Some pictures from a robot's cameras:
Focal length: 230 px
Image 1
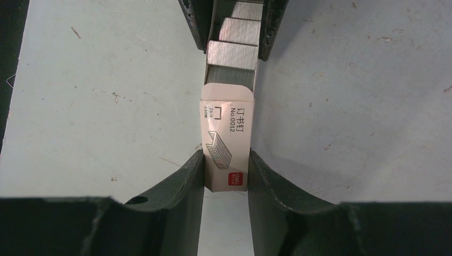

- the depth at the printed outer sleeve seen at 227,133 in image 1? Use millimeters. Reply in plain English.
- About 127 millimeters.
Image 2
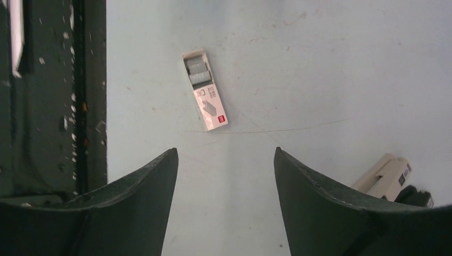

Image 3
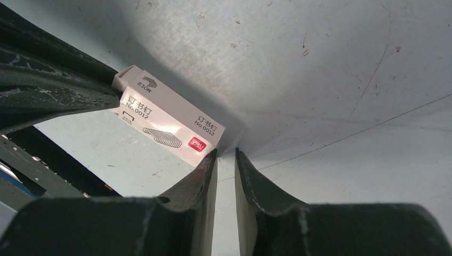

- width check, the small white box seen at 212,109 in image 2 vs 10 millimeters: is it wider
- Yes
